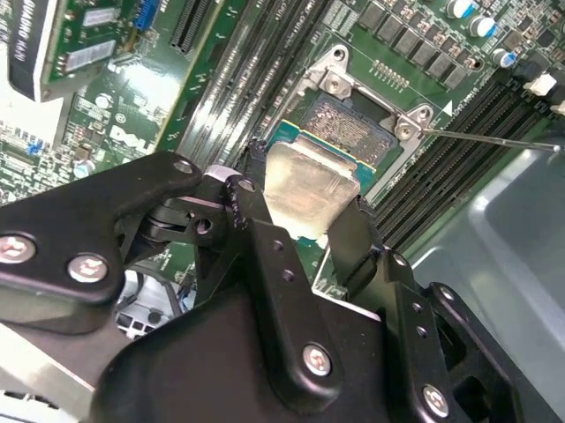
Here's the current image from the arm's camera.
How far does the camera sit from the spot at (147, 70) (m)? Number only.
0.176
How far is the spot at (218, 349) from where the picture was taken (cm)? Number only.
6.2
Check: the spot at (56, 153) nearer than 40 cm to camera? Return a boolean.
true
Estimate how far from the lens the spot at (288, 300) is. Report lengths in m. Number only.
0.072
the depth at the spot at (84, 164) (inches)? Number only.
7.9
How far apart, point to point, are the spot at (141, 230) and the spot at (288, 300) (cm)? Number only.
4.9
